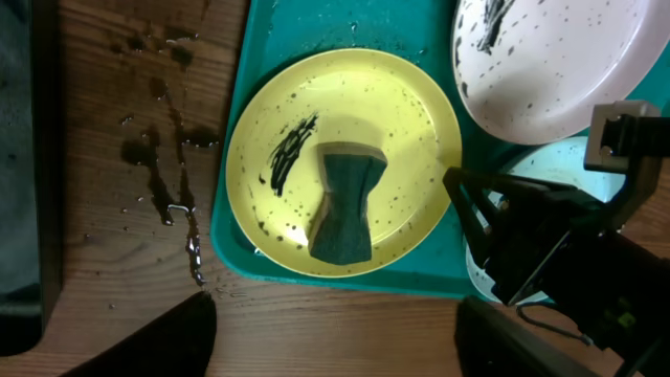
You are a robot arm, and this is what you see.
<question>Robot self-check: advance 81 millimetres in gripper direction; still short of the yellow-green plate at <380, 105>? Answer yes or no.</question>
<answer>Yes.</answer>
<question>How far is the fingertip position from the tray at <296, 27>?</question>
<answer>201 millimetres.</answer>
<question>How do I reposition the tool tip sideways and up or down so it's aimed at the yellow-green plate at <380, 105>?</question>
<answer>Right 34 millimetres and up 15 millimetres.</answer>
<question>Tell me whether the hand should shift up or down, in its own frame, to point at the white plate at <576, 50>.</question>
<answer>Up.</answer>
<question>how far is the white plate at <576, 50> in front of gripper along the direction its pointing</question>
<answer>230 millimetres.</answer>
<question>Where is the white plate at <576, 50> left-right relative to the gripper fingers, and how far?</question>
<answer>Right 199 millimetres.</answer>
